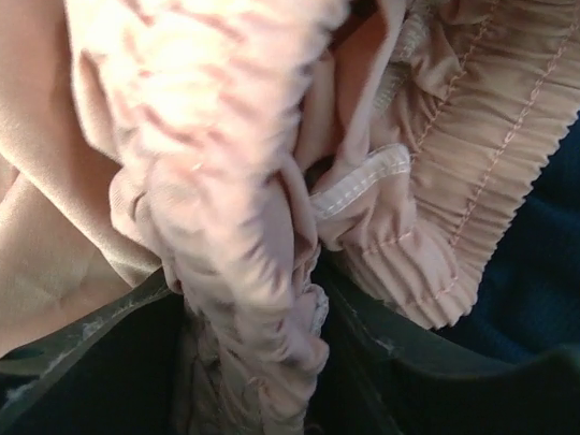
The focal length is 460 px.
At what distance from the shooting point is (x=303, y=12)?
7.7cm

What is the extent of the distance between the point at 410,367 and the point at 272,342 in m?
0.030

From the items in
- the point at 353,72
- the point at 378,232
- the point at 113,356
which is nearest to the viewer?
the point at 113,356

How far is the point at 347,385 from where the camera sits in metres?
0.094

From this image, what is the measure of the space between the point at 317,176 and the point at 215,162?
1.39 inches

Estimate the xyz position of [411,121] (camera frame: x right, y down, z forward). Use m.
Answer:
(0.039, -0.031, 0.152)

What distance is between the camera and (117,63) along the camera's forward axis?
0.295 feet

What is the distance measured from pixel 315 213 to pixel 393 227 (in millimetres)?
31

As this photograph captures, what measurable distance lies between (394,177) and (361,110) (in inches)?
0.92

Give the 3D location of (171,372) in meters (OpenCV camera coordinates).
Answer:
(-0.030, 0.038, 0.114)

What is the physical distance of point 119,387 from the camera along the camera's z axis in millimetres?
75

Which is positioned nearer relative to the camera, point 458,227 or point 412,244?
point 412,244

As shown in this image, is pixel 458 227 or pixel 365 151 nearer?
pixel 365 151

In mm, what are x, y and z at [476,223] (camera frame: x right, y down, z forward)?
(59, 2, 151)

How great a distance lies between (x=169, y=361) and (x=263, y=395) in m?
0.031

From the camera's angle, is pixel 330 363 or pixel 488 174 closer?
pixel 330 363

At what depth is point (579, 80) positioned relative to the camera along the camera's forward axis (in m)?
0.139

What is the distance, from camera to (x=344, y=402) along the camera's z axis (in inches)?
3.84

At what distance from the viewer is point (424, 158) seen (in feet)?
0.498

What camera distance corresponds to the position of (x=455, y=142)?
0.493 feet

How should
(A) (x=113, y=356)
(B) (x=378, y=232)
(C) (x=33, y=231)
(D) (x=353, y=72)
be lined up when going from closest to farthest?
1. (A) (x=113, y=356)
2. (D) (x=353, y=72)
3. (B) (x=378, y=232)
4. (C) (x=33, y=231)

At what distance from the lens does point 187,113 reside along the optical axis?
0.082 m
